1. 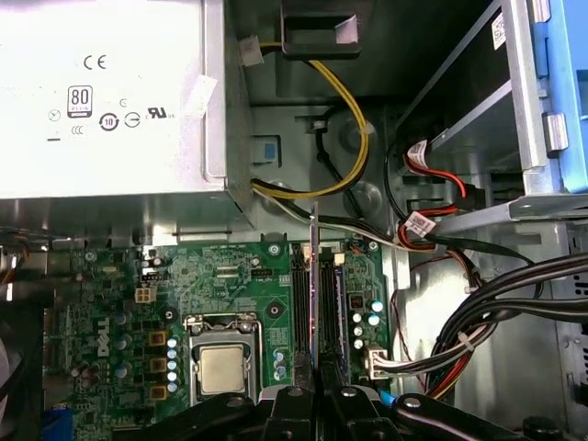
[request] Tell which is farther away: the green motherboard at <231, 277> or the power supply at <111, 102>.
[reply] The green motherboard.
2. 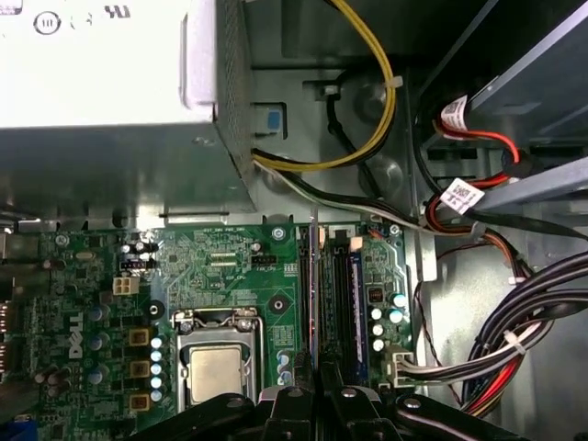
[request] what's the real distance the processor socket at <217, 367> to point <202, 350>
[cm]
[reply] Approx. 1.3 cm.
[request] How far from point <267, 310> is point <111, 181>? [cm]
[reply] Approx. 11.9 cm.
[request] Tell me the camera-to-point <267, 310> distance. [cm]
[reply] Approx. 22.2 cm.
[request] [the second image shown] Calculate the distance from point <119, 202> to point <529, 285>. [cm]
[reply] Approx. 20.7 cm.
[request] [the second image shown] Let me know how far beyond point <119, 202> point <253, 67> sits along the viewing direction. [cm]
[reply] Approx. 6.5 cm.
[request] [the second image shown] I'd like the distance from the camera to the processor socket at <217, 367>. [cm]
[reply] Approx. 21.1 cm.
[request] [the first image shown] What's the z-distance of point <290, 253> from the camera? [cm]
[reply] Approx. 26.5 cm.
